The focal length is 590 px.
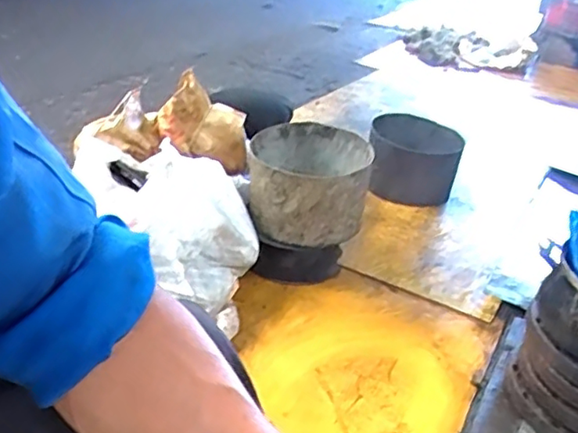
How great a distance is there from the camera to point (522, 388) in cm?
107.3

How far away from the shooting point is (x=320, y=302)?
1343mm

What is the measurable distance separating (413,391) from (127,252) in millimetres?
903

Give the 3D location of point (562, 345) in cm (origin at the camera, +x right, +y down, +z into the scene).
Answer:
(44.6, 21.0, 99.3)

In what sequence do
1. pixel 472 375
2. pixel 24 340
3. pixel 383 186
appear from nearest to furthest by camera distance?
pixel 24 340 < pixel 472 375 < pixel 383 186

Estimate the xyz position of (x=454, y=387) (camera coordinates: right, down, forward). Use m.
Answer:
(0.319, 0.331, 1.169)

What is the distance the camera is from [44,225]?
0.32 meters

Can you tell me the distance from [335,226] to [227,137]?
341 millimetres

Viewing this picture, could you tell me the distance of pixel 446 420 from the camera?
3.589 ft

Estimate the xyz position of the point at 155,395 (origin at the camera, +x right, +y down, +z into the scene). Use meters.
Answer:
(-0.080, 0.106, 0.350)

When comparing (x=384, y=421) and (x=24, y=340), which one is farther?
(x=384, y=421)

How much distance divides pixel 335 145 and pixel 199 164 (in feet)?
1.13

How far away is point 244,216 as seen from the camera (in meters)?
1.31

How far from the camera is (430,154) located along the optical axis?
5.507 ft

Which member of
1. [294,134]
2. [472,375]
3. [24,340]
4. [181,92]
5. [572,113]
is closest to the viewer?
[24,340]

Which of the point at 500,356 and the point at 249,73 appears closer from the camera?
the point at 500,356

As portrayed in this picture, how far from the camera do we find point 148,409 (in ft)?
1.14

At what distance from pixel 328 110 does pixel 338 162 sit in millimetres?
1024

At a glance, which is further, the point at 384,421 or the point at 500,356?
the point at 500,356

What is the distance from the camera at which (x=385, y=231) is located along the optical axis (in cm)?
169.0

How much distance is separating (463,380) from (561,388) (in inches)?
8.25

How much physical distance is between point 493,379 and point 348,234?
1.395 ft

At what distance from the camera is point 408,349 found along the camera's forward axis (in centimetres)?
124.5
